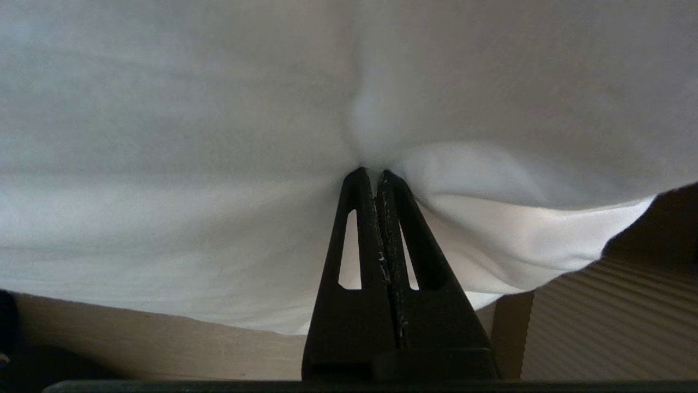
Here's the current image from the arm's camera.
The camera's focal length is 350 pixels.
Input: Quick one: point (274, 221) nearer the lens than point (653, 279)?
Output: Yes.
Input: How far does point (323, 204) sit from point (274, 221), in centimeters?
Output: Around 2.7 centimeters.
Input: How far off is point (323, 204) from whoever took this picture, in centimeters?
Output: Around 16.9 centimeters.
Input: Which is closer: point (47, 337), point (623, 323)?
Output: Point (623, 323).
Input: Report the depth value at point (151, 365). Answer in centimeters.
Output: Around 55.8 centimeters.
